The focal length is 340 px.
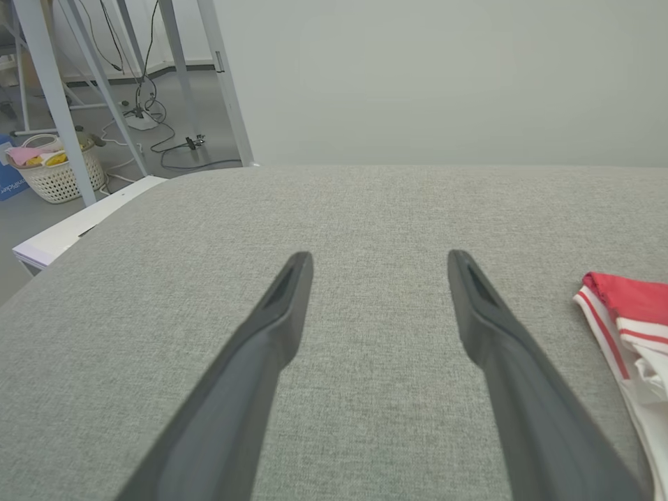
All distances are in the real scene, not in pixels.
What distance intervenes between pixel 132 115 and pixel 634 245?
2.234 metres

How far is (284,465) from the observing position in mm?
166

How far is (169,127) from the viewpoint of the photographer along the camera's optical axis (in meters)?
1.802

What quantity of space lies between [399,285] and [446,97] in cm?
44.2

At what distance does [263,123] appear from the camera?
66.7 centimetres

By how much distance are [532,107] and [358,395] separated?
558 millimetres

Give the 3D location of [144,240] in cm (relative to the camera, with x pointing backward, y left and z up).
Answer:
(-33.5, 17.7, 1.0)

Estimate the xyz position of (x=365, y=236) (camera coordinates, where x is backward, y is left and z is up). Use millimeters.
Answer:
(-285, -27, 12)

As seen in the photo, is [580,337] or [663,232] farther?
[663,232]

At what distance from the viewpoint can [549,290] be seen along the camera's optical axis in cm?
21.5

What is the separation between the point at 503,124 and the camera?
0.550 meters

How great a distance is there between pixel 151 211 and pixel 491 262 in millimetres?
349

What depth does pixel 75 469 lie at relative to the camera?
7.06 inches

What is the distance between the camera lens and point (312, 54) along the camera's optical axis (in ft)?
1.835

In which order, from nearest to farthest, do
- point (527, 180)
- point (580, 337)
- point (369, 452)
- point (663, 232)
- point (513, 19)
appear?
point (369, 452)
point (580, 337)
point (663, 232)
point (527, 180)
point (513, 19)

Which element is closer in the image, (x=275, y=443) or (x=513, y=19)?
(x=275, y=443)

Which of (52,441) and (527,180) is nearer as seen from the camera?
(52,441)

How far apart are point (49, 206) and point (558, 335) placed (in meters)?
1.613

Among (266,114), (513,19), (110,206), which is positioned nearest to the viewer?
(513,19)

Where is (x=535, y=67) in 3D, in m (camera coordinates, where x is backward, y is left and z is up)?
(-0.484, -0.310, 0.284)

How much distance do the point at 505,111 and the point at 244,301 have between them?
20.76 inches

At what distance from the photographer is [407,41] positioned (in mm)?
510

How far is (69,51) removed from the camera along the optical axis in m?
2.442
